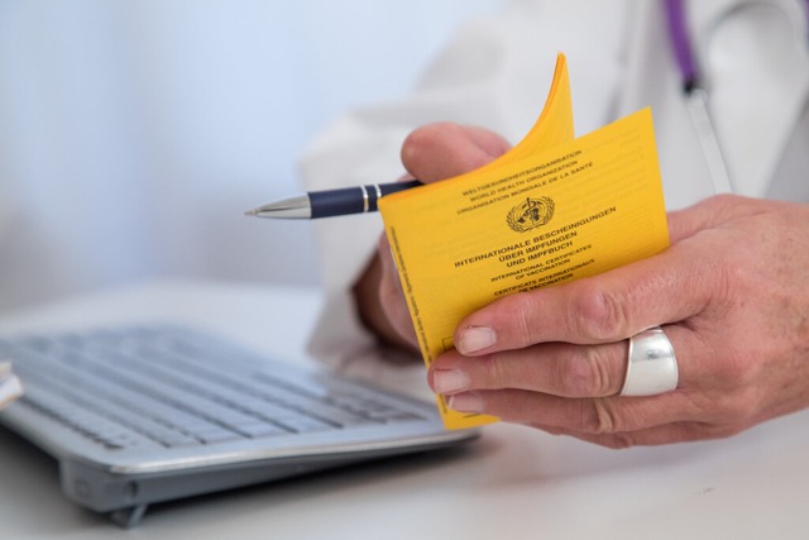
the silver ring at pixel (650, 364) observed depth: 49.5 cm
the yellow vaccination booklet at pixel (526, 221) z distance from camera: 46.0 cm
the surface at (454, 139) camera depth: 52.0 cm
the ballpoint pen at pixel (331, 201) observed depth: 48.3 cm
